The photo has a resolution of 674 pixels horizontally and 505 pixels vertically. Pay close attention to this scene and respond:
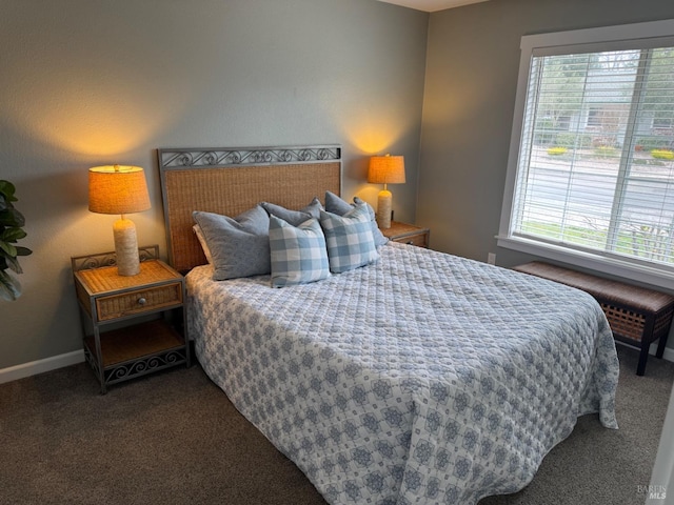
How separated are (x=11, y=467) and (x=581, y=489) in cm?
257

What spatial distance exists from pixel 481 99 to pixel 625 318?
6.95ft

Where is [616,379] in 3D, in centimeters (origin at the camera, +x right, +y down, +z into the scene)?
(151, 68, 246)

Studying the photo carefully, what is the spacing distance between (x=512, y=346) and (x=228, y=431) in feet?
4.83

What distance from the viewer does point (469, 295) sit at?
2.63 m

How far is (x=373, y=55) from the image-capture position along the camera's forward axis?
3.96 meters

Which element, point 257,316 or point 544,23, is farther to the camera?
point 544,23

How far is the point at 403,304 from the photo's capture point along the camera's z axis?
251cm

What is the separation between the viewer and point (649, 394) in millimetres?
2756

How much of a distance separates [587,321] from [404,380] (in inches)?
49.3

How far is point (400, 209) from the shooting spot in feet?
15.1

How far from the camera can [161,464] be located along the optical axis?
83.9 inches

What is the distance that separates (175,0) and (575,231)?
10.8 feet

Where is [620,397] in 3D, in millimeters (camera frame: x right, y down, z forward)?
(1693, 864, 2727)

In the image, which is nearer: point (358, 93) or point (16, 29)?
point (16, 29)

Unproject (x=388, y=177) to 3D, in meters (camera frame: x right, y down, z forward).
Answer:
(0.45, -0.66, 3.99)

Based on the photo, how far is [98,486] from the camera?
1990 millimetres

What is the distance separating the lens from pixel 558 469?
2146 millimetres

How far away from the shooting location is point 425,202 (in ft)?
15.2

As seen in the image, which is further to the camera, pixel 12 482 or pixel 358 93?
pixel 358 93

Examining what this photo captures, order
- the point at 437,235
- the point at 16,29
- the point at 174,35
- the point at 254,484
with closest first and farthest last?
the point at 254,484
the point at 16,29
the point at 174,35
the point at 437,235

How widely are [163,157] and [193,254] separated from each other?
0.69 meters

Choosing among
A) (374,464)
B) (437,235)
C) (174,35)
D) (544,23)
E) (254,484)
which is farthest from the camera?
(437,235)
